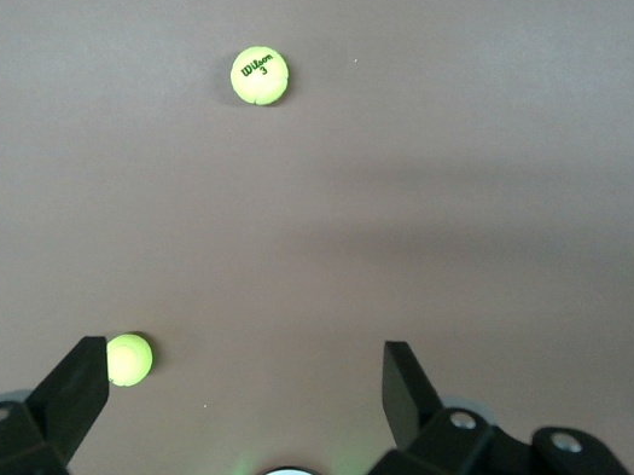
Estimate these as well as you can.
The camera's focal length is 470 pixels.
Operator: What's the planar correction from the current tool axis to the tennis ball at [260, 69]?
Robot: 8 mm to the left / 167 mm up
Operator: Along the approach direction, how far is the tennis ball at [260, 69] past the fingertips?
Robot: 388 mm
